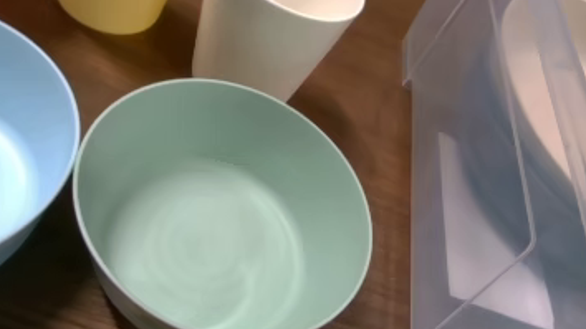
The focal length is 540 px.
[request] distance from camera to the container wall at pixel (485, 214)?
[reply] I'd say 21.6 centimetres.
[request] distance from camera to the spot at pixel (547, 55)?
[reply] I'd say 19.8 centimetres.
[request] distance from camera to the spot at pixel (106, 288)?
[reply] I'd say 19.1 centimetres.
[request] distance from camera to the spot at pixel (168, 42)?
[reply] I'd say 31.0 centimetres.
[request] distance from camera to the spot at pixel (62, 96)?
[reply] I'd say 20.6 centimetres.
[request] distance from camera to the spot at pixel (487, 154)?
[reply] I'd say 22.8 centimetres.
[request] From the camera's point of view, is the spot at pixel (267, 100) more than 60 centimetres away? Reply YES or NO.
[reply] NO
